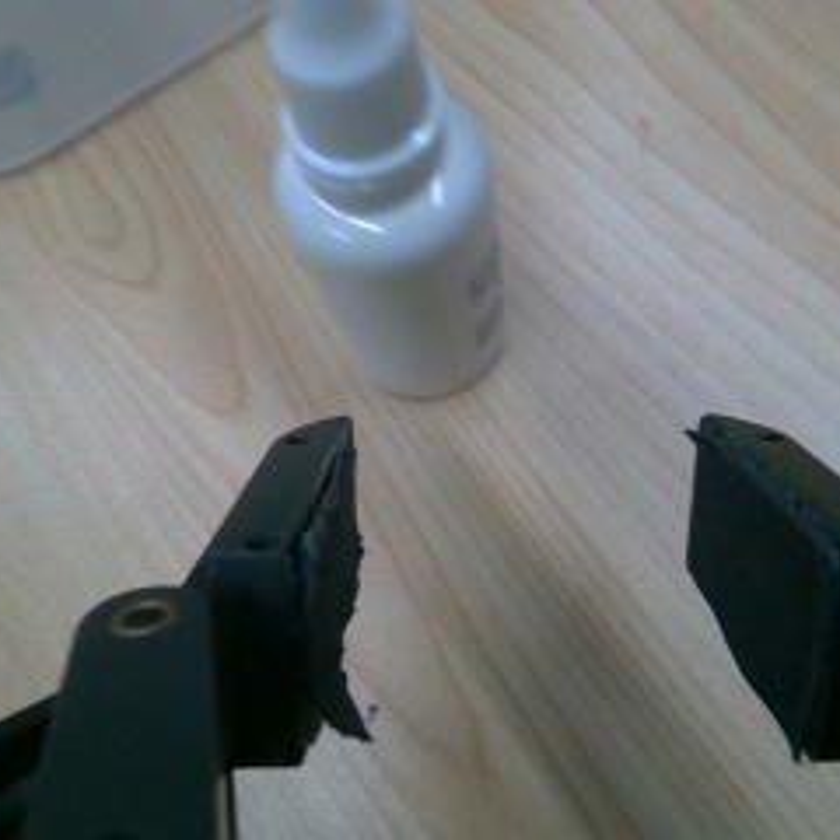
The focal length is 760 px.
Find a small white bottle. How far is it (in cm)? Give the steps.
Pixel: (397, 197)
Endpoints: (276, 207), (492, 185)
Size in pixels = √((492 − 276)² + (207 − 185)²) = 217 px
True size ≈ 2.9 cm
Depth = focal length × true size / size in pixels = 760 × 2.9 / 217 = 10.2 cm
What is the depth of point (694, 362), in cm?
14.2
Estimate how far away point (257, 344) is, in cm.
15.2
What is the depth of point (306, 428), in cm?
9.9
